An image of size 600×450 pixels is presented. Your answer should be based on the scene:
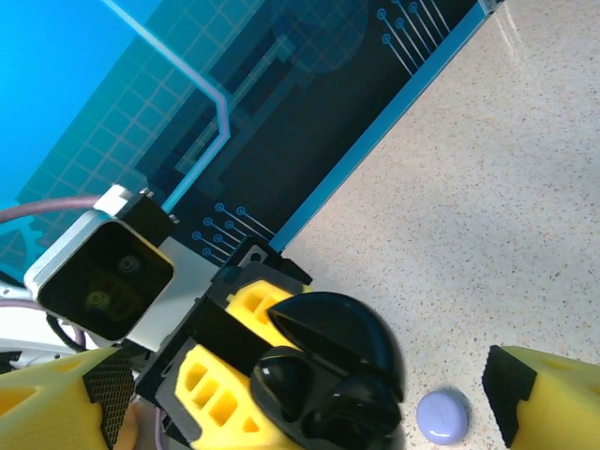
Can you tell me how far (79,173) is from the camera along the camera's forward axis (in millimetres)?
597

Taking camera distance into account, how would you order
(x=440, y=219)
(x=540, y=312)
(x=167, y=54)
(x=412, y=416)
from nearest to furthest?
1. (x=540, y=312)
2. (x=412, y=416)
3. (x=440, y=219)
4. (x=167, y=54)

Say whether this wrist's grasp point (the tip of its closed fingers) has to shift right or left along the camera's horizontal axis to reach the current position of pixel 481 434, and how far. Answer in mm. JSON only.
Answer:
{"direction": "right", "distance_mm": 168}

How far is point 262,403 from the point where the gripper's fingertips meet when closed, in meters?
0.031

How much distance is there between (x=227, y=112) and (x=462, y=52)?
0.436 meters

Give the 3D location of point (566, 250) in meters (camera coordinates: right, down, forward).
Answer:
(0.274, 0.023, 0.375)

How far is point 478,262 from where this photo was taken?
1.422ft

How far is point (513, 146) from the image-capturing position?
0.483 metres

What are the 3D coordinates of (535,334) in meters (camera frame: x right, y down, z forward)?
(0.229, 0.103, 0.355)

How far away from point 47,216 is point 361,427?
2.210ft

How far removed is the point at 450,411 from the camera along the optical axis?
0.358 m

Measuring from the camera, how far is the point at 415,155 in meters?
0.602

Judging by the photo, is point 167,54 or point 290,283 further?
point 167,54

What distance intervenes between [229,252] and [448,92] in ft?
1.678

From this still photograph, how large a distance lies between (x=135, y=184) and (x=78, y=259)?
0.542 m

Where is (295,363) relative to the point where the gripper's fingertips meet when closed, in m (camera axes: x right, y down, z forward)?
(-0.003, 0.008, 0.024)

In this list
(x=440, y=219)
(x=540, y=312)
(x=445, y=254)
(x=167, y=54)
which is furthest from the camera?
(x=167, y=54)

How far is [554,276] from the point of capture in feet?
1.213

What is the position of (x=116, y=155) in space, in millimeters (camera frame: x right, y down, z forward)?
(-307, -122, 606)

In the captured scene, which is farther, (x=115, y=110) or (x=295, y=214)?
(x=295, y=214)

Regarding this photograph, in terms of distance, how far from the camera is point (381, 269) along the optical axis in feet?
1.732

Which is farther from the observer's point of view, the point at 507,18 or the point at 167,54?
the point at 507,18

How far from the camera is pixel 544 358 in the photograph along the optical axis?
8.1cm

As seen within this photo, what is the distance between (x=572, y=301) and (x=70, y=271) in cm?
41.0

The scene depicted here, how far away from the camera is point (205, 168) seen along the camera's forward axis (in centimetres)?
67.1

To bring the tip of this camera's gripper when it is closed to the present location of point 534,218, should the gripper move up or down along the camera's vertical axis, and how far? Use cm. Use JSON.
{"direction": "up", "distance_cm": 4.6}

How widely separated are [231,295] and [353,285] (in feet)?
1.332
